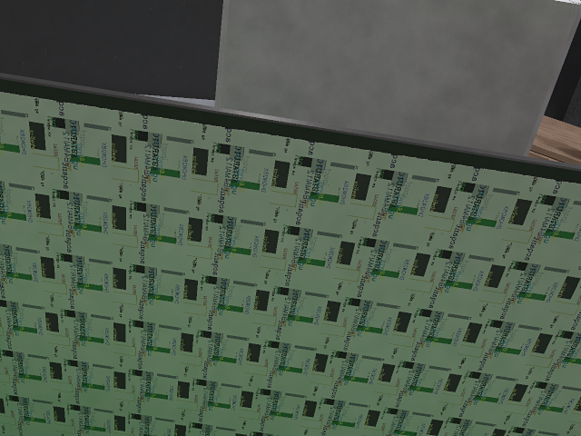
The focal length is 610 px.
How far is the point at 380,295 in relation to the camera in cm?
42.0

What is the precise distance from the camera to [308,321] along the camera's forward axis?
0.436 meters

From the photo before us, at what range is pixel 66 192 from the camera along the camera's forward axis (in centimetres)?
39.3

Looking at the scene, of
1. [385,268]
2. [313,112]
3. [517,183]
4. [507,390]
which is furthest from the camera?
[313,112]

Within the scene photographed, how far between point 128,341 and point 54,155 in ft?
0.503

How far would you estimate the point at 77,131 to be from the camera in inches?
14.58

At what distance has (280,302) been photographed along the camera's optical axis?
42.9 cm

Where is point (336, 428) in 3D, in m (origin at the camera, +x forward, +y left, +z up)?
(0.491, -0.037, -0.169)

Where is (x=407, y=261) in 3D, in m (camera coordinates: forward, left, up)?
(0.404, -0.077, -0.028)

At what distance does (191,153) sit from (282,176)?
0.058 metres

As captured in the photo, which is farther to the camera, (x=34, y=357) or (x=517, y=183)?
(x=34, y=357)

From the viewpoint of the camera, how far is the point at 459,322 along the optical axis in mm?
427

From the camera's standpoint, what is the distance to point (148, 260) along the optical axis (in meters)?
0.417

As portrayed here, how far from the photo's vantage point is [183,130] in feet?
1.200

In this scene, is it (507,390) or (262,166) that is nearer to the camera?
(262,166)

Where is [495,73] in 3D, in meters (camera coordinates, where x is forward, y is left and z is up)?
(0.559, -0.187, 0.132)

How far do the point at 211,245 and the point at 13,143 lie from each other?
138 mm

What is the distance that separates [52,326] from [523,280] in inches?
13.26

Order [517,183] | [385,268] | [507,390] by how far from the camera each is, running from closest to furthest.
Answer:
[517,183], [385,268], [507,390]

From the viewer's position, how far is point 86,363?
0.471 metres

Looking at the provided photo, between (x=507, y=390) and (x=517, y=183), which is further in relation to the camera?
(x=507, y=390)

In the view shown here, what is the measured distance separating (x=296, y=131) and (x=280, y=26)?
0.226 meters

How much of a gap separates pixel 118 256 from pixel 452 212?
0.223 m
